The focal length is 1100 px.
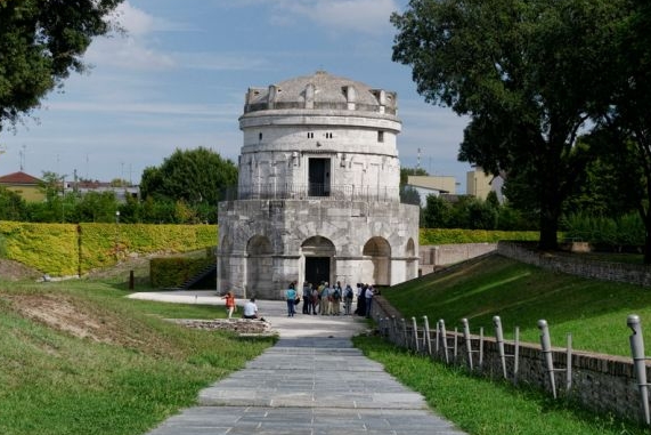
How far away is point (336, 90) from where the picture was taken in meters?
65.8

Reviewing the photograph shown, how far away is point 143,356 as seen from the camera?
72.8 ft

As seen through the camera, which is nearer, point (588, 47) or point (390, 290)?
point (588, 47)

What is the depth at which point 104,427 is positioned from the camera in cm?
1267

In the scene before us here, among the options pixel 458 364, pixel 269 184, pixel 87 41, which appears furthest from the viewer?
pixel 269 184

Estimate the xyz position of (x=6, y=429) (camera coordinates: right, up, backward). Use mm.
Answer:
(-3558, -2363, -12190)

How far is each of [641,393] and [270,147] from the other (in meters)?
53.1

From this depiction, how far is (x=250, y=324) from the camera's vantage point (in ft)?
134

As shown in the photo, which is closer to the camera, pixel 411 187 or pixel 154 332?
pixel 154 332

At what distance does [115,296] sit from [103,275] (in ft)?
63.0

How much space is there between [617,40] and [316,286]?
3227 cm

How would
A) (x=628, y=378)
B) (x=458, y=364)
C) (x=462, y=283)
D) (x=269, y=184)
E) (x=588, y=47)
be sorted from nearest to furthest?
(x=628, y=378), (x=458, y=364), (x=588, y=47), (x=462, y=283), (x=269, y=184)

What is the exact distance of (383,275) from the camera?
64.5 m

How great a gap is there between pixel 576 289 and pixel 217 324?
46.5 ft

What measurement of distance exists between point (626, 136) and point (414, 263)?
26.3m

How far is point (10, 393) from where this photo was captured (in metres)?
14.8

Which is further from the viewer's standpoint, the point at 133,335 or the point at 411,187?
the point at 411,187

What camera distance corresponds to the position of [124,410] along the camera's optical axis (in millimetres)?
14347

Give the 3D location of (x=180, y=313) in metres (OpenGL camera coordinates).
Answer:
(-6.10, -4.03, -46.13)

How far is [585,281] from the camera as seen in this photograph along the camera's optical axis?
33.0 metres

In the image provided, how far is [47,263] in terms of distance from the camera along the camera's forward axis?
76598mm

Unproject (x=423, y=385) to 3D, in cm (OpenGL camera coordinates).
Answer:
(168, -286, -1880)

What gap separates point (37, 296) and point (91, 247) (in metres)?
53.9
